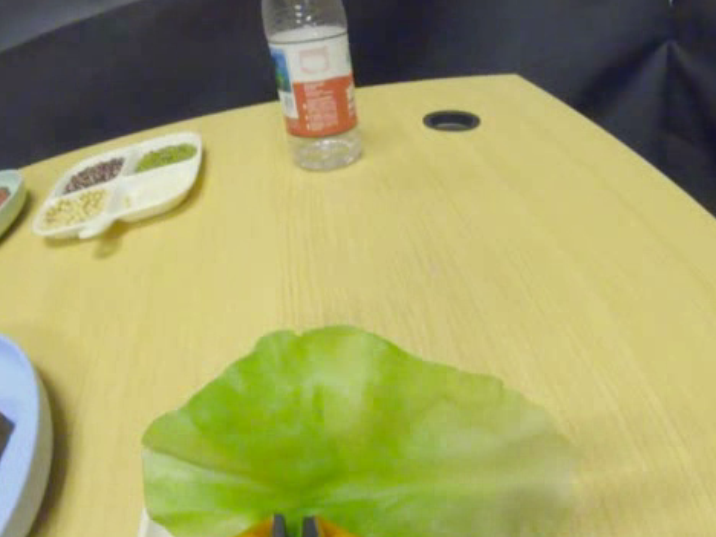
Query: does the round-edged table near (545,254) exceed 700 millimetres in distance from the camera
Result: No.
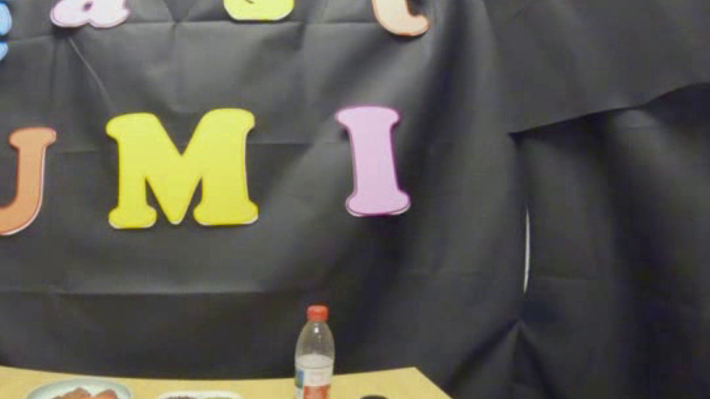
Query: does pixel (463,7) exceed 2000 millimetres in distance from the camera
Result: No.
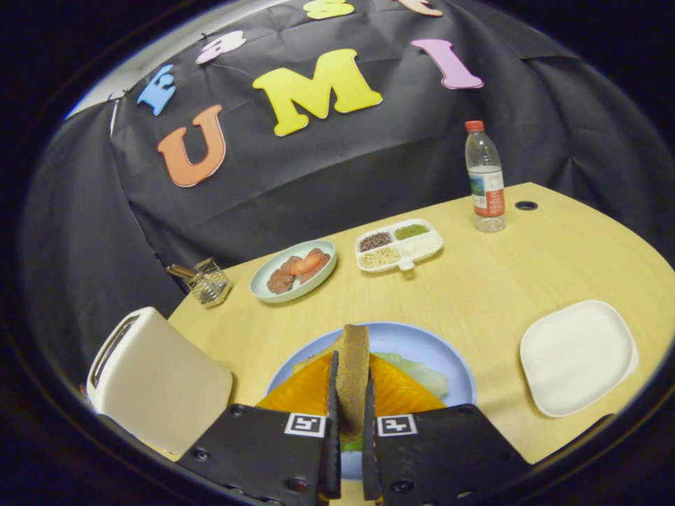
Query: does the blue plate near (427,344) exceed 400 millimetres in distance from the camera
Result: No.
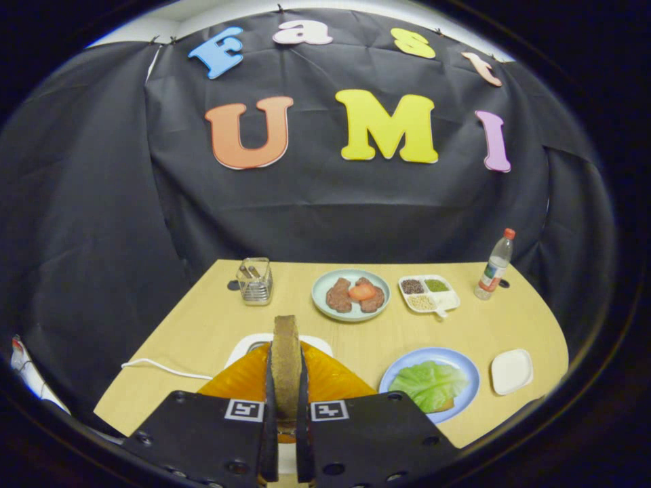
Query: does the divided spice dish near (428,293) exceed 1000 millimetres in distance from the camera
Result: No.
